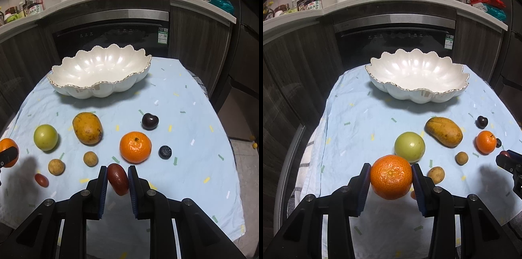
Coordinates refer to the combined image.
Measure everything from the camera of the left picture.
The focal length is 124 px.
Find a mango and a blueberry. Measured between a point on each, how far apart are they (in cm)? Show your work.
Mango: at (87, 127), depth ~ 19.0 cm
Blueberry: at (165, 152), depth ~ 17.6 cm
Difference in the image plane ~ 12.5 cm
Depth difference = 19.0 - 17.6 = 1.4 cm
Total distance = sqrt(difference in the image plane**2 + depth difference**2) = sqrt(12.5**2 + 1.4**2) = 12.6 cm
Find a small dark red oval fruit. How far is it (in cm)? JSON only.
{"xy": [117, 179], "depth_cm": 11.0}
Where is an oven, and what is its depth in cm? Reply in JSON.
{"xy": [111, 34], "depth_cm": 42.4}
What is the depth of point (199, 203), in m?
0.13
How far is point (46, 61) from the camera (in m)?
0.51
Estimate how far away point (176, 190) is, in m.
0.15
